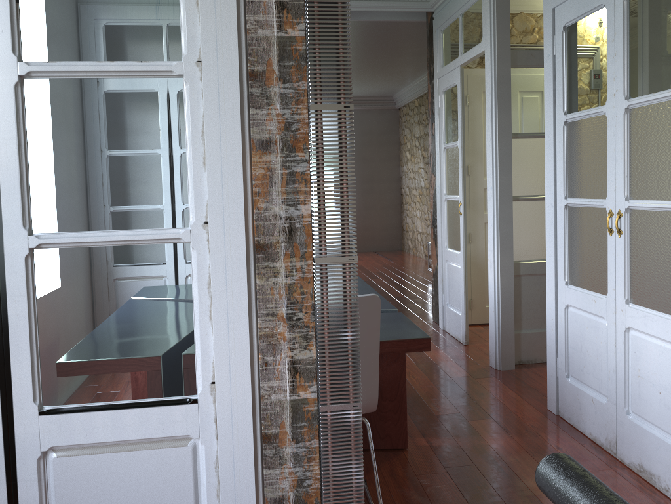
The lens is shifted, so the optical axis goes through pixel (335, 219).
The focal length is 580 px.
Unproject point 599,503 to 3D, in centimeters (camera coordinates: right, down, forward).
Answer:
(21, 22, 46)

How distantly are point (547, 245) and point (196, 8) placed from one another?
238 centimetres

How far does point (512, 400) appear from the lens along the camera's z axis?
11.2 ft

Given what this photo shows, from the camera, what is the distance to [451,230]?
15.9 ft

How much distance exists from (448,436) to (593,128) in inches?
66.0

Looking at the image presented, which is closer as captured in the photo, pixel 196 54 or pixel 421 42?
pixel 196 54

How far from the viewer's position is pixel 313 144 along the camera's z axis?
1.56 m

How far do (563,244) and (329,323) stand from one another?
1946 millimetres

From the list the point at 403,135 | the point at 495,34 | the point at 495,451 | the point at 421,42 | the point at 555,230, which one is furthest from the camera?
the point at 403,135

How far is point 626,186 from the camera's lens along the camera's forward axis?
2522 millimetres

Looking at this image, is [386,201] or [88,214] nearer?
[88,214]

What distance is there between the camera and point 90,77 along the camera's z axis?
1.48m

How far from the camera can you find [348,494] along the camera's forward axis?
157 cm

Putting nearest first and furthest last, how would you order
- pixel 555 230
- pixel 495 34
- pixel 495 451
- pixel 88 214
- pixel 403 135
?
pixel 88 214, pixel 495 451, pixel 555 230, pixel 495 34, pixel 403 135

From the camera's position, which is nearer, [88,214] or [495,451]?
[88,214]

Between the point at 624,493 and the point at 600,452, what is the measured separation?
366 mm

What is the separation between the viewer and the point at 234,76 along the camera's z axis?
1.50 m

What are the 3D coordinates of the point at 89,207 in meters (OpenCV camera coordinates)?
(-0.63, -0.03, 1.49)

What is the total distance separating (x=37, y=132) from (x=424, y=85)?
8429mm

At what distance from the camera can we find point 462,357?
427 cm

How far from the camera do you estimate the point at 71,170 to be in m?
1.48

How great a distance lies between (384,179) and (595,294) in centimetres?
873

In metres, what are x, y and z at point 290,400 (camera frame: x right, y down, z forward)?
(-0.12, 0.48, 1.55)
